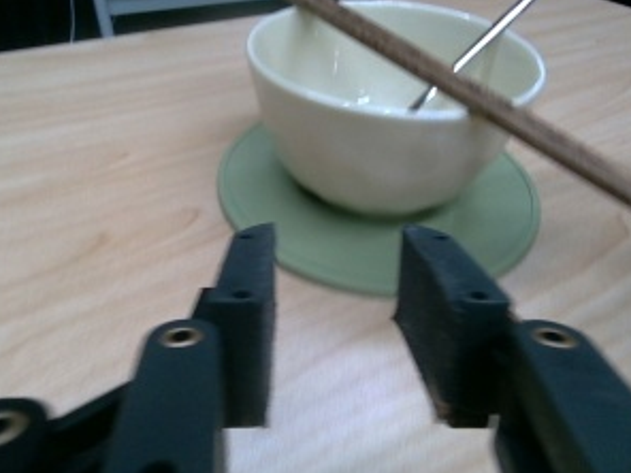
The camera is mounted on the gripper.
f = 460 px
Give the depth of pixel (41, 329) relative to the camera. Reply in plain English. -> From the viewpoint of this photo, pixel (41, 329) is 6.4 inches away.
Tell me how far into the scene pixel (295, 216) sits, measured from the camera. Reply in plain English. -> From where the picture was taken, pixel (295, 216) is about 8.4 inches away.
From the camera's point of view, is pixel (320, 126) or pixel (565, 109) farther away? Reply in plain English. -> Measured from the camera, the farther of pixel (565, 109) and pixel (320, 126) is pixel (565, 109).
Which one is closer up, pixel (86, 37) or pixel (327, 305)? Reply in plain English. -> Checking pixel (86, 37) against pixel (327, 305), the one with less depth is pixel (327, 305).
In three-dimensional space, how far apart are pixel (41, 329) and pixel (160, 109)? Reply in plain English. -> The vector from pixel (41, 329) to pixel (160, 109) has a length of 6.6 inches.
